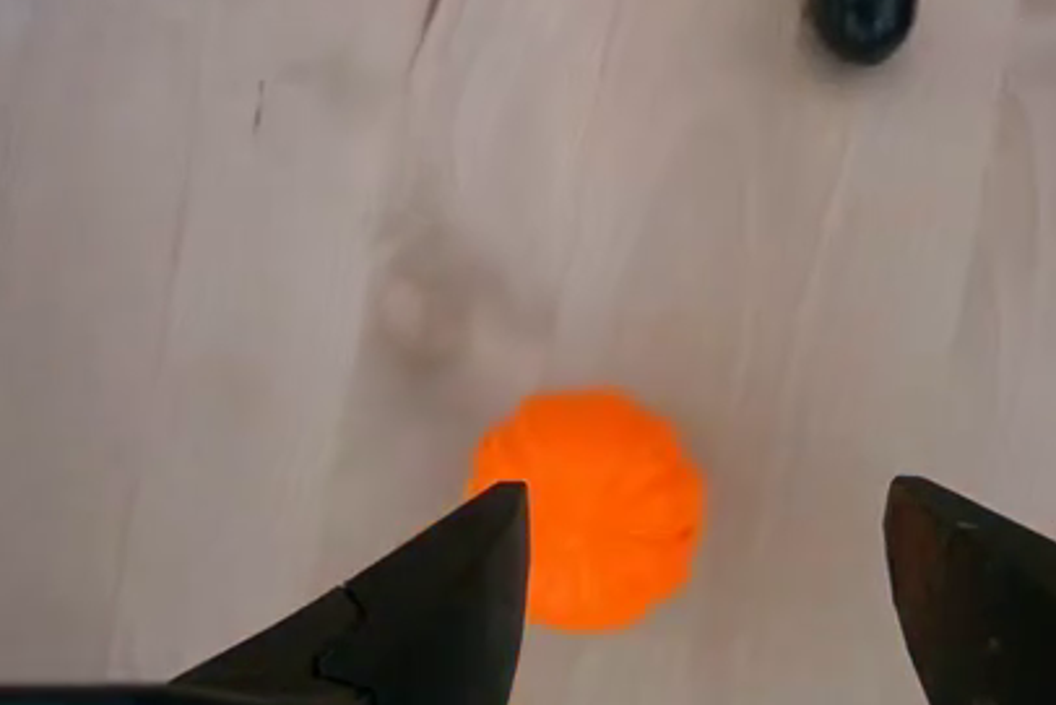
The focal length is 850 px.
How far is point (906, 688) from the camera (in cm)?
20.6
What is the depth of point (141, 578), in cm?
20.6
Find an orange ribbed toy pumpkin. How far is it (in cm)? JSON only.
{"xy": [594, 453], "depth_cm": 17.4}
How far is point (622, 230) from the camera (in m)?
0.204
